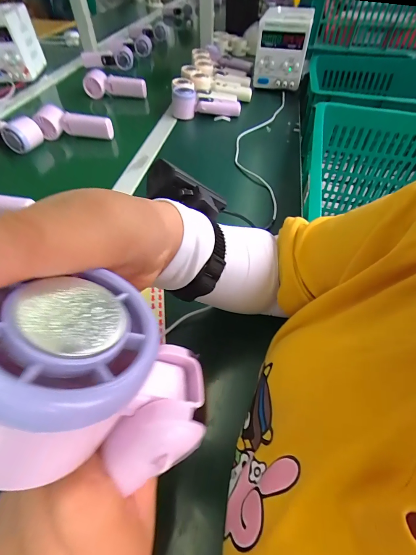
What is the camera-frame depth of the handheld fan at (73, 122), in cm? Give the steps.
Opposite edges: (35, 122), (111, 121)
Real size across the line of sight ≈ 17.3 cm
Size in the image = √((111 - 35)² + (122 - 121)²) = 76 px
Focal length ≈ 280 px
Distance from the camera = focal length × real size / size in the image = 280 × 17.3 / 76 = 63.7 cm
